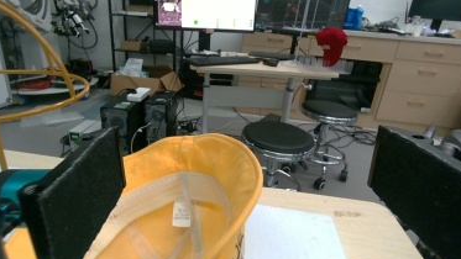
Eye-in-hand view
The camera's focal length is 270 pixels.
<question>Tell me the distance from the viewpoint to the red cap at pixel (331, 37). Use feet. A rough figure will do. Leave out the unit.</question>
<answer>5</answer>
